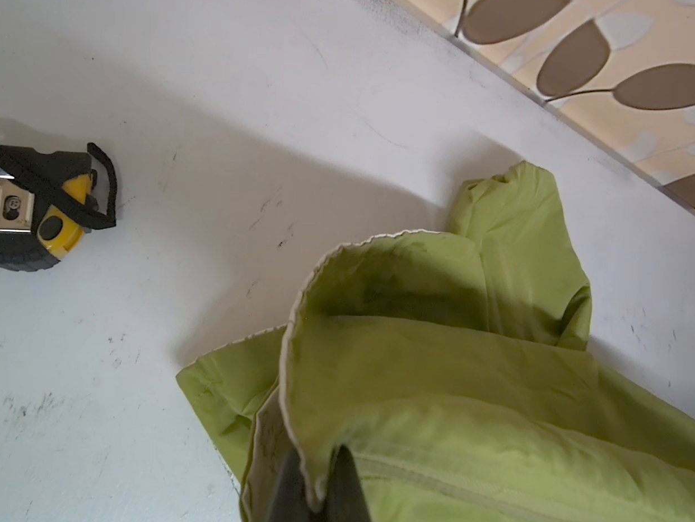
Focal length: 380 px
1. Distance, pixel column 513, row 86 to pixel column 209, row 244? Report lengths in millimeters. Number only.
433
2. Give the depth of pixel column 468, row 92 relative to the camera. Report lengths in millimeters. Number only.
427
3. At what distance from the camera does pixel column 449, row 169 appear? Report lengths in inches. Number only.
15.4
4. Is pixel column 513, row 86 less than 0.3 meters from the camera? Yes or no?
no
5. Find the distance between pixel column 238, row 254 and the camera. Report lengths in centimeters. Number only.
27.0
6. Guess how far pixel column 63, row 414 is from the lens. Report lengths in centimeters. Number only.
20.5
